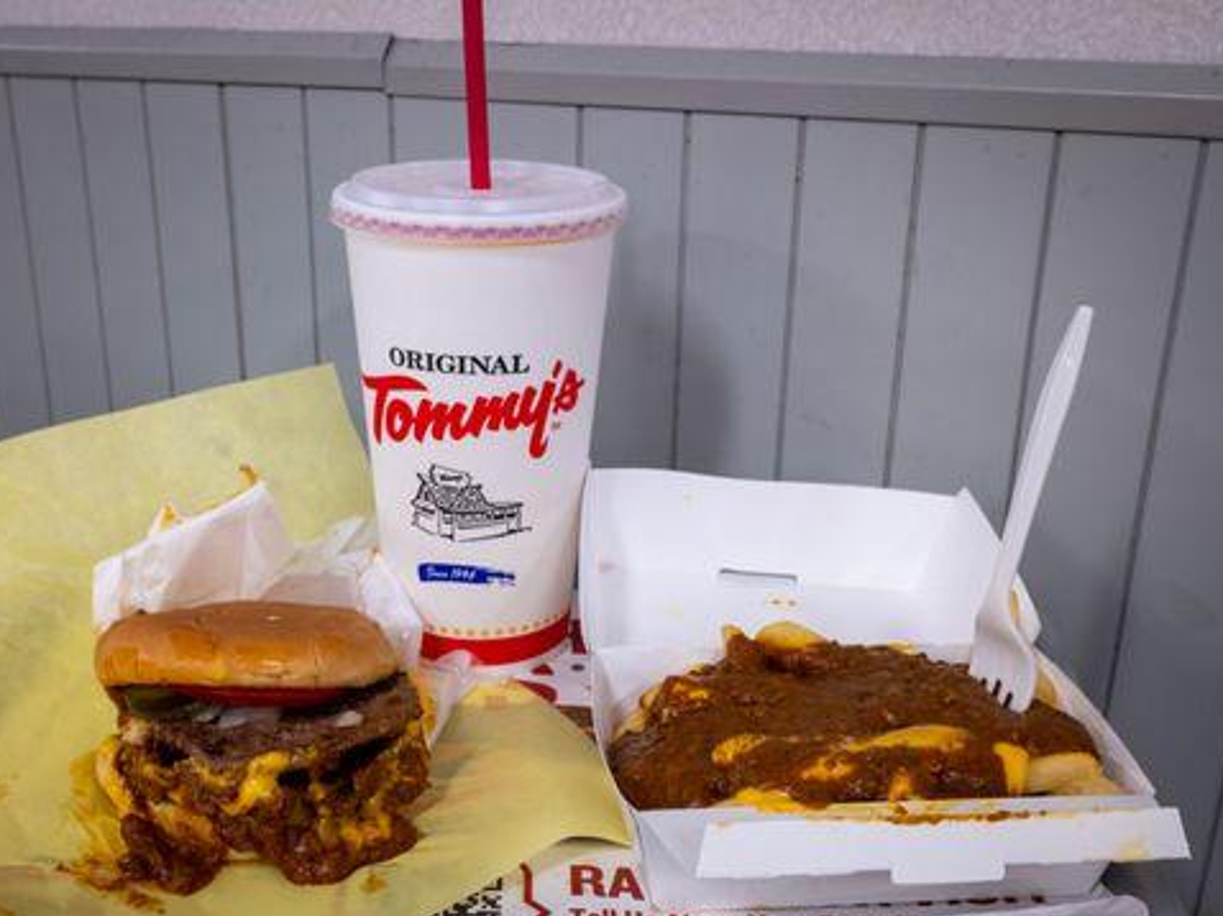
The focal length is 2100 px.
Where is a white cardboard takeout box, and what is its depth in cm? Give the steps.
Pixel: (845, 597)
Edges: (589, 489), (1080, 894)
Apparent size = sqrt((1080 - 589)^2 + (894 - 489)^2) = 636 px
Real size ≈ 23.8 cm
Depth = focal length * real size / apparent size = 2100 * 23.8 / 636 = 78.6 cm
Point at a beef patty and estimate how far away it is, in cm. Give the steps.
Pixel: (272, 786)
Edges: (118, 809), (428, 763)
Apparent size = sqrt((428 - 118)^2 + (809 - 763)^2) = 313 px
Real size ≈ 10.1 cm
Depth = focal length * real size / apparent size = 2100 * 10.1 / 313 = 67.8 cm
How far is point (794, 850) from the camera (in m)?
0.621
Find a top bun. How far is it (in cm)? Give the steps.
Pixel: (246, 648)
Edges: (95, 648), (390, 646)
Apparent size = sqrt((390 - 95)^2 + (648 - 646)^2) = 295 px
Real size ≈ 9.7 cm
Depth = focal length * real size / apparent size = 2100 * 9.7 / 295 = 69.1 cm
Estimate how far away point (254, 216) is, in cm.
98.8
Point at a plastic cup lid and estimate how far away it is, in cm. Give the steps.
Pixel: (479, 211)
Edges: (333, 200), (625, 205)
Apparent size = sqrt((625 - 333)^2 + (205 - 200)^2) = 292 px
Real size ≈ 10.0 cm
Depth = focal length * real size / apparent size = 2100 * 10.0 / 292 = 71.9 cm
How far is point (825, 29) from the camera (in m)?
0.880
